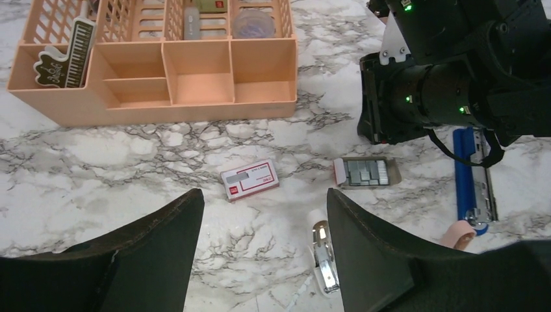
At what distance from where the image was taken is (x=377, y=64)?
29.0 cm

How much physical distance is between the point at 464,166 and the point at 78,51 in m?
0.51

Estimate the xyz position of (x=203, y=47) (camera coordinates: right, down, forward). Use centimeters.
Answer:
(-9.2, -13.8, 34.7)

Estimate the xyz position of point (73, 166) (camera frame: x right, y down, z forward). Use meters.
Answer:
(-0.269, 0.009, 0.367)

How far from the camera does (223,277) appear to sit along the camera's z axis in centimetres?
33.2

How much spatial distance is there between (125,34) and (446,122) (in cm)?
44.5

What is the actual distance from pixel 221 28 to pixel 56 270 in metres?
0.47

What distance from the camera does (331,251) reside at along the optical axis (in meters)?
0.33

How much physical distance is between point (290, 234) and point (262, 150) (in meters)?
0.12

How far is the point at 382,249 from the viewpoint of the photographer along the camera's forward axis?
7.2 cm

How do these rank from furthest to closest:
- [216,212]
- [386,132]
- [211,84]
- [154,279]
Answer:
[211,84] → [216,212] → [386,132] → [154,279]

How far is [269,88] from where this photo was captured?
0.42 metres

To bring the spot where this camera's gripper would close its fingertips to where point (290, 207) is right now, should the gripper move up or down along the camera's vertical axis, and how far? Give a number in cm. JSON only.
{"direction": "down", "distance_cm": 4.4}

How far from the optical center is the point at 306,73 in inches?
17.26

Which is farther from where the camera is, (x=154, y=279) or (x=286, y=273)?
(x=286, y=273)

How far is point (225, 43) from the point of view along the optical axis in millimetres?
342

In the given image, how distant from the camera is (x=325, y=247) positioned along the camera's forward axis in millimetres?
328

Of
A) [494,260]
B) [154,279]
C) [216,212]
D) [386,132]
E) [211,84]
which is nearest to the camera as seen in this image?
[494,260]

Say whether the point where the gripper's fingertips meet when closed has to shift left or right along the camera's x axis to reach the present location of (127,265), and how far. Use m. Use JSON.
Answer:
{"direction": "left", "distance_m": 0.032}

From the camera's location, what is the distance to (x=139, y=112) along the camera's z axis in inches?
14.36

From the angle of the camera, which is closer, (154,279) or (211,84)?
(154,279)

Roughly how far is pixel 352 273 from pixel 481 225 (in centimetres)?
35.9

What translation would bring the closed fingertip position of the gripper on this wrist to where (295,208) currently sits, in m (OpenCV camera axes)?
(0.029, 0.045, 0.216)

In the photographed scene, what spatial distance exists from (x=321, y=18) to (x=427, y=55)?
0.32 metres

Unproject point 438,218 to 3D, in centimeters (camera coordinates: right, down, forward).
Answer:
(21.3, 7.9, 37.1)

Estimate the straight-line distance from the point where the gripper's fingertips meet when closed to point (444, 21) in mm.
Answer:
164

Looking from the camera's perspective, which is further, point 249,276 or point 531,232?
point 531,232
